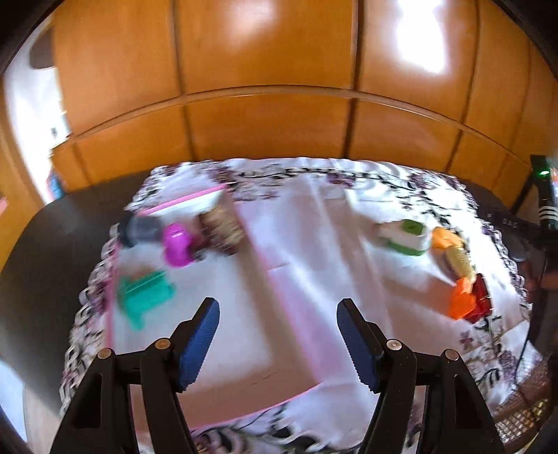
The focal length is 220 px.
Q: Let me know the depth of the spot at (101, 264).
(A) 0.157m (B) 0.260m
A: B
Q: I'd like the distance from the camera to the spot at (219, 361).
(A) 0.382m (B) 0.181m
A: B
Q: Is the spot at (391, 80) less than 0.8m from the camera?
(A) Yes (B) No
A: A
Q: What is the distance between the camera and the spot at (142, 233)?
(A) 0.687m (B) 0.415m (C) 0.251m (D) 0.152m
A: C
Q: need distance the spot at (219, 361) to the spot at (101, 264)
(A) 1.074m (B) 0.524m (C) 0.256m (D) 0.125m
A: C
Q: Find the depth of the spot at (314, 87).
(A) 0.179m (B) 0.371m
A: B
Q: Compute the depth of the spot at (351, 283) in camera coordinates.
(A) 0.244m (B) 0.142m
A: A
Q: What distance separates the spot at (221, 257) from the camera?
(A) 0.382m (B) 0.264m
A: B
